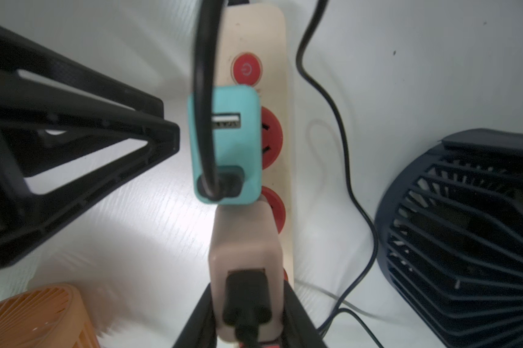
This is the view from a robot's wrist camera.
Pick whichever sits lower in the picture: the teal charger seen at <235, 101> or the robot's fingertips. The robot's fingertips.
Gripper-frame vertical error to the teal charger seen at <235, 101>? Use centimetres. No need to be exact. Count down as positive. -8
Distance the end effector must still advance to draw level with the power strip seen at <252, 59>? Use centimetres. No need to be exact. 6
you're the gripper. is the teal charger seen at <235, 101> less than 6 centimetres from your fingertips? No.
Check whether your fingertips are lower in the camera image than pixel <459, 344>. No.
